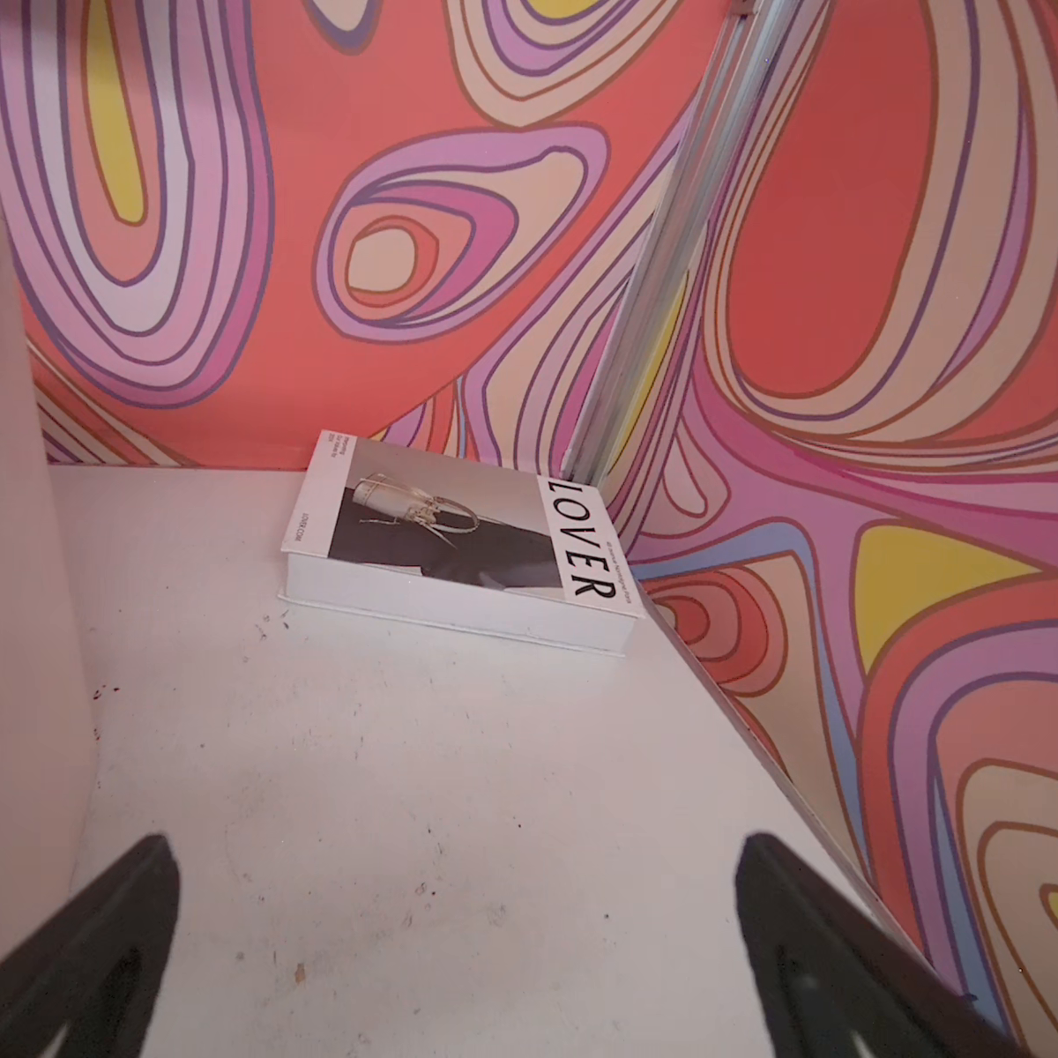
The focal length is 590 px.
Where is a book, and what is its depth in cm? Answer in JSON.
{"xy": [424, 538], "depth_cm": 45.4}
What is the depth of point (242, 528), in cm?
47.4
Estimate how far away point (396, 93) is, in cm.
45.4
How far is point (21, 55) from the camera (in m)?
0.383
